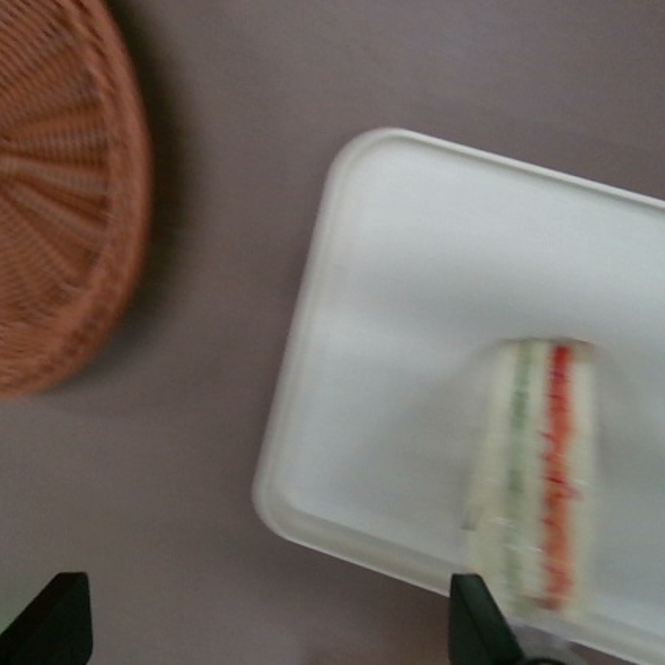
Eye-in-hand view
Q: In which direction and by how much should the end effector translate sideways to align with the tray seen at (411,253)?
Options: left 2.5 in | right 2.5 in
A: right 2.5 in
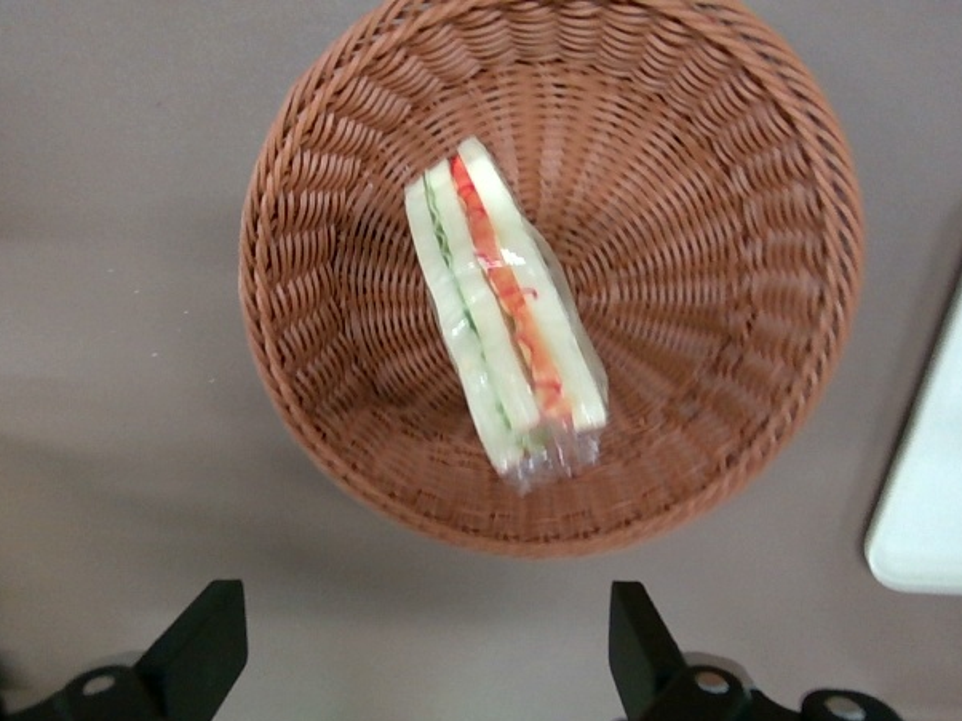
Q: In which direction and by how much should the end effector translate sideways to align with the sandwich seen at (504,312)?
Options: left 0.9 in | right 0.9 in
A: right 0.9 in
